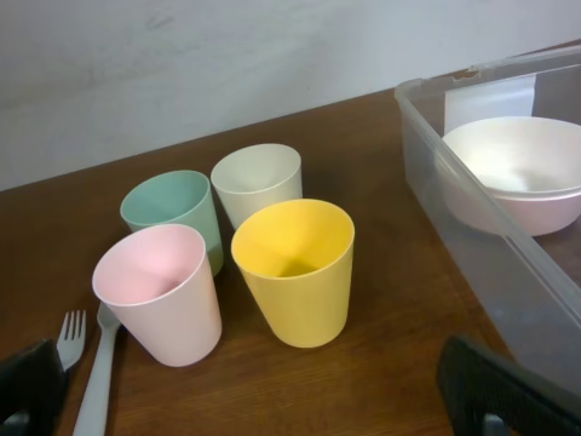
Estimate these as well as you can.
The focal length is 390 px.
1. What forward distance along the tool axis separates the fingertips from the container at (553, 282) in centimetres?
7.4 cm.
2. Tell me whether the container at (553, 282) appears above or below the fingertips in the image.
Above.
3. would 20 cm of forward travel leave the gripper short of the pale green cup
Yep.
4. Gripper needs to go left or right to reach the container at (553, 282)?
Right.
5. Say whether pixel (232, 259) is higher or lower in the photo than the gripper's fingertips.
Higher.
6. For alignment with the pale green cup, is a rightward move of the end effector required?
Nope.
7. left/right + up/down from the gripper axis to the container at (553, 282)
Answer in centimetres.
Right 13.4 cm / down 3.0 cm.
